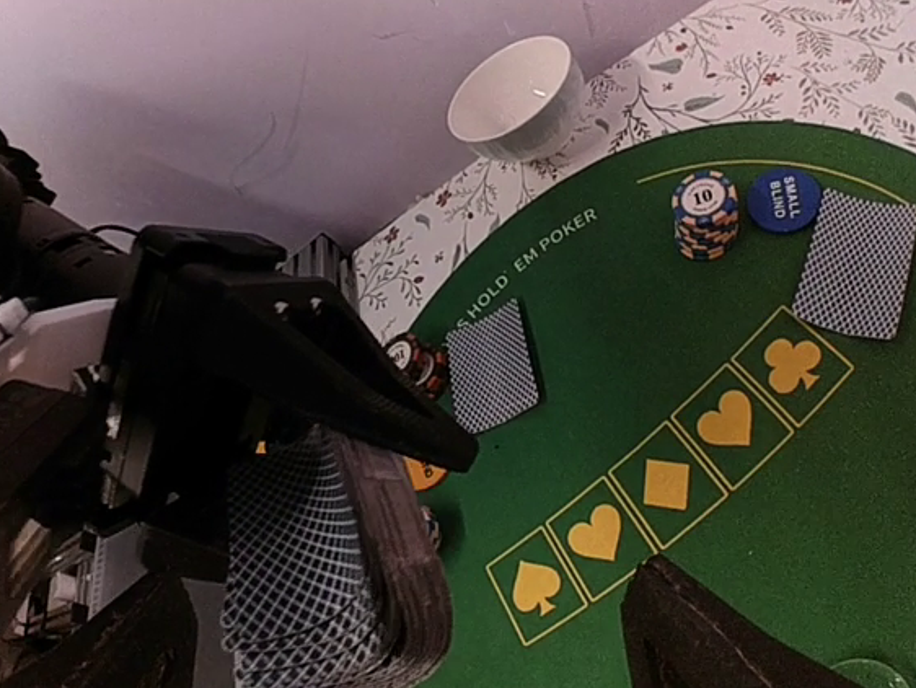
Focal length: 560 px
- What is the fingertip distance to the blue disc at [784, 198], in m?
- 0.311 m.
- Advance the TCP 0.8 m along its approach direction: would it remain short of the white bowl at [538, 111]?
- No.
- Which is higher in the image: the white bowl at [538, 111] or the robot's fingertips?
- The white bowl at [538, 111].
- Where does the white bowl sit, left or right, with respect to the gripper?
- Right.
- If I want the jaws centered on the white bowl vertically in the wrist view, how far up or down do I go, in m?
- Up by 0.059 m.
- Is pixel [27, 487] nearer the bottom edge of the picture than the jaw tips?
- No.
